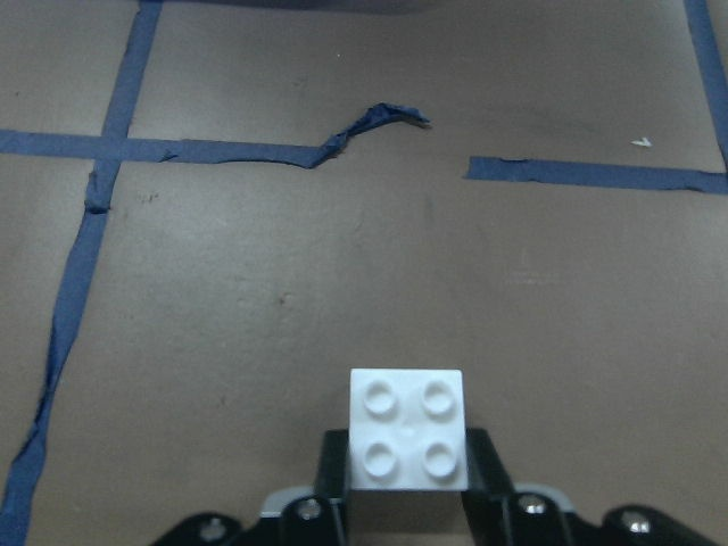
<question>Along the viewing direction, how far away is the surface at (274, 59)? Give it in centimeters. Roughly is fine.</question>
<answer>22 centimeters</answer>
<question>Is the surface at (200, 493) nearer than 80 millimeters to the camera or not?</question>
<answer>no</answer>
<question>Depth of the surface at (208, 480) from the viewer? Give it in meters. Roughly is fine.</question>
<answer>0.16 meters</answer>
